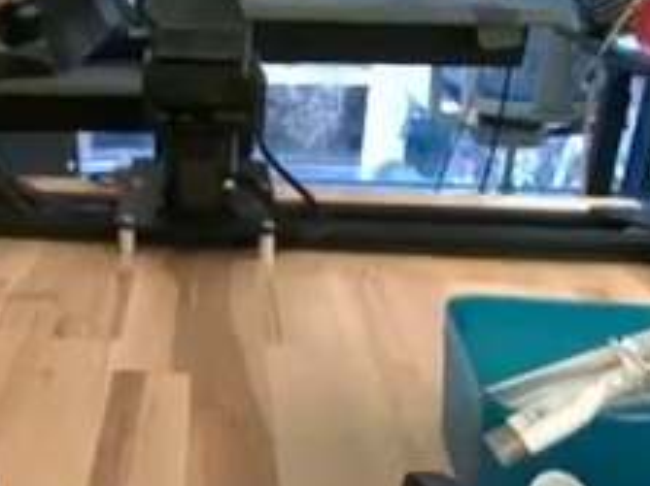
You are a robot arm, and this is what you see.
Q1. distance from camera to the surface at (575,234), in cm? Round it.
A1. 78 cm, roughly.

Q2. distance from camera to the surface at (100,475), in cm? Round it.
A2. 42 cm, roughly.

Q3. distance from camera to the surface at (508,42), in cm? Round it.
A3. 111 cm, roughly.

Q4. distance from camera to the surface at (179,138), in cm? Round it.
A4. 71 cm, roughly.

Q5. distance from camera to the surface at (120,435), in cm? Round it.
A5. 45 cm, roughly.

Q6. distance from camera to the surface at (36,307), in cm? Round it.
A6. 59 cm, roughly.

